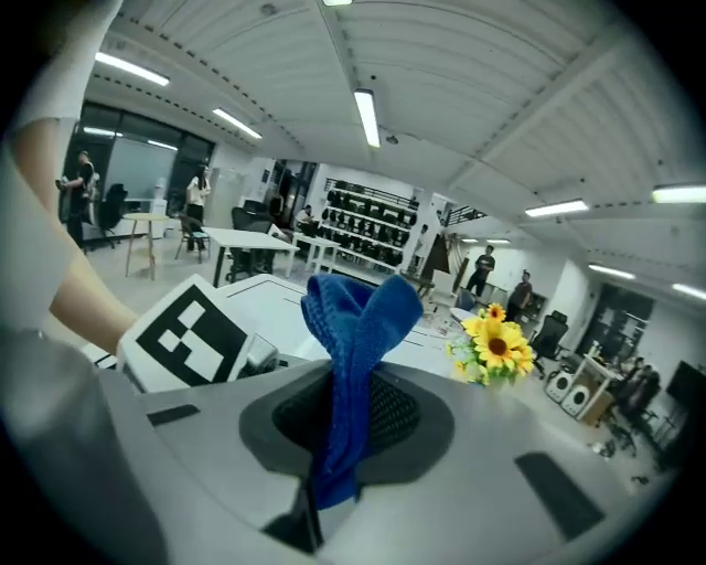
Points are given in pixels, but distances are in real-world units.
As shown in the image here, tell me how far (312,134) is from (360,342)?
4.06m

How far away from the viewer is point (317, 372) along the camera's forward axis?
8.2 cm

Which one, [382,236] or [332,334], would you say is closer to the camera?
[332,334]

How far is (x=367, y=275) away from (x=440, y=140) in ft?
9.69

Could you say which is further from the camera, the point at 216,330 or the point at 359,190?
the point at 359,190

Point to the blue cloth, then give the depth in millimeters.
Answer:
(354,331), 97 millimeters

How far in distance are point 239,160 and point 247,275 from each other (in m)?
4.07

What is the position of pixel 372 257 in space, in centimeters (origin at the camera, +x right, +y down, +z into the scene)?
(40.7, -45.1, 357.3)

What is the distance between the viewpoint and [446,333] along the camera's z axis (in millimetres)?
360

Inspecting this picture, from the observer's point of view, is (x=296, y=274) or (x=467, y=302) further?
(x=296, y=274)

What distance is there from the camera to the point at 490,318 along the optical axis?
0.24 m

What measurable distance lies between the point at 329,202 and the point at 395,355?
3.64 meters

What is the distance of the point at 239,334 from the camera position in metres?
0.10

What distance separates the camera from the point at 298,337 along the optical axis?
13.27 inches

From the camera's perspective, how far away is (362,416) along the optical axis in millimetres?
81

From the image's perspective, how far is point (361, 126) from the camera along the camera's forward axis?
216.7 cm

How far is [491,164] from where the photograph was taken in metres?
1.80

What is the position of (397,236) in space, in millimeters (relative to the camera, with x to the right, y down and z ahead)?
(927, -877, 3373)
